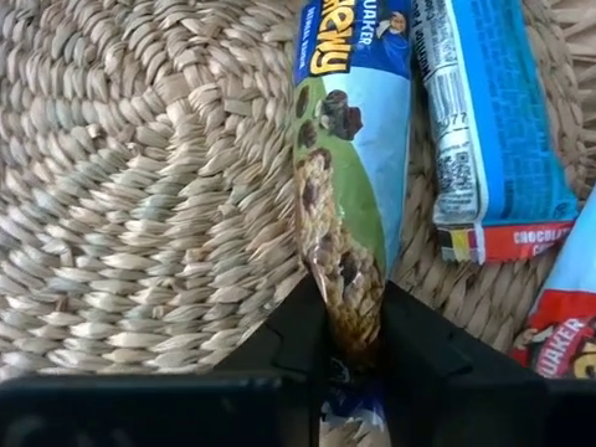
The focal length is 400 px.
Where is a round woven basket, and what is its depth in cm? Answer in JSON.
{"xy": [104, 186], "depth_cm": 12.1}
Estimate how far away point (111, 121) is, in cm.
12.6
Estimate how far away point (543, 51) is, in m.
0.136
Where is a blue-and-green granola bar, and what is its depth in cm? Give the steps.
Pixel: (345, 186)
Endpoints: (298, 185), (406, 185)
Apparent size = 406 - 298 = 108 px
Physical size ≈ 2.7 cm
Distance = focal length × physical size / apparent size = 400 × 2.7 / 108 = 10.0 cm
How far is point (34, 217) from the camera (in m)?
0.118
